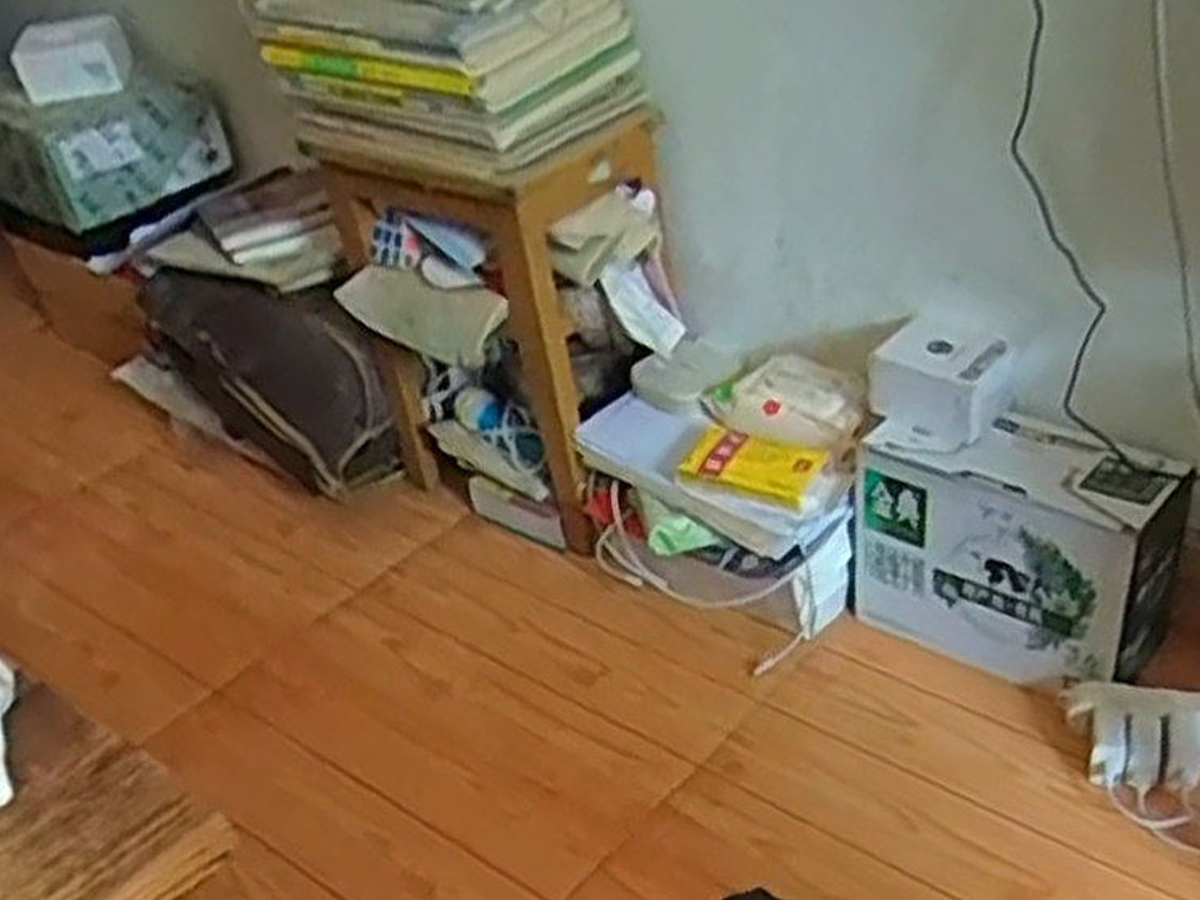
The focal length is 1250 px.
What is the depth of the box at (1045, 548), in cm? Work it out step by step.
Endpoints: (852, 550), (1182, 548)
Physical span ≈ 32.2 cm
Span in the image = √((1182 - 852)² + (550 - 548)²) = 330 px
Distance = focal length × physical span / span in the image = 1250 × 32.2 / 330 = 122.0 cm
